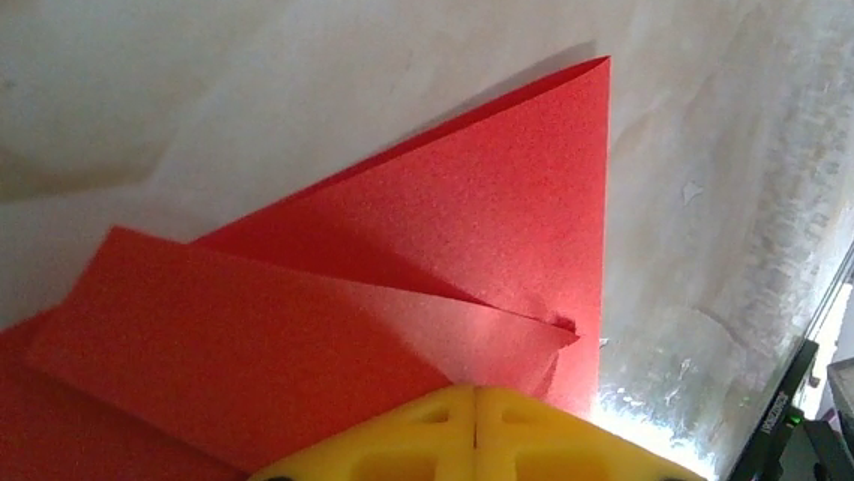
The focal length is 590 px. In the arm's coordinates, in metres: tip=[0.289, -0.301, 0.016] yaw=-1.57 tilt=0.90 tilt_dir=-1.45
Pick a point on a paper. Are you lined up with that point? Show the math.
Paper: pixel (451, 243)
Spot straight below the gripper: (459, 407)
Offset right in the picture ≈ -0.004 m
Offset up in the picture ≈ 0.031 m
Picture right, in the arm's axes = (cos(yaw), sin(yaw)) = (cos(-1.57), sin(-1.57)) = (0.001, -1.000)
Picture up, in the arm's axes = (-sin(yaw), cos(yaw)) = (1.000, 0.001)
Move = offset right · picture right + offset up · picture up = -0.004 · (0.001, -1.000) + 0.031 · (1.000, 0.001) = (0.031, 0.004) m
Goal = tip + move = (0.289, -0.301) + (0.031, 0.004) = (0.320, -0.297) m
Length of the move = √(0.031² + 0.004²) = 0.031 m
Lined up (within 0.02 m)? 0.031 ≥ 0.02, so no
